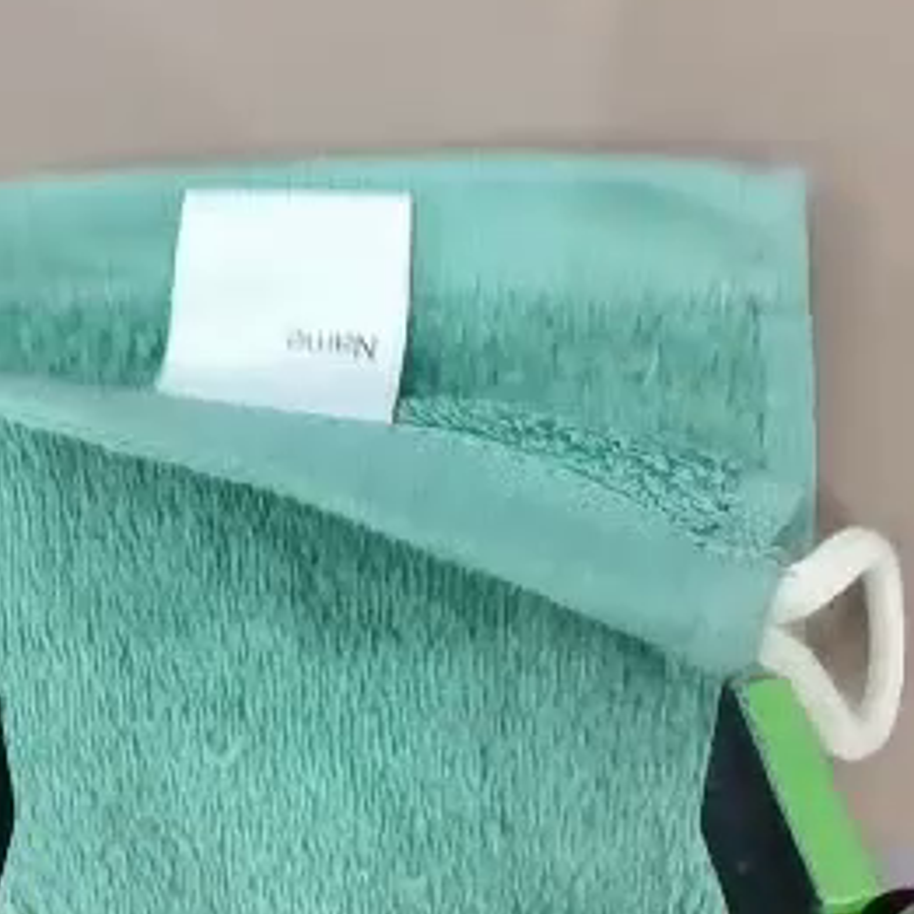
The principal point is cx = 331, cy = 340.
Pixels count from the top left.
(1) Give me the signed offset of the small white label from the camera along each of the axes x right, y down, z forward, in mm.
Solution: -7, -9, 168
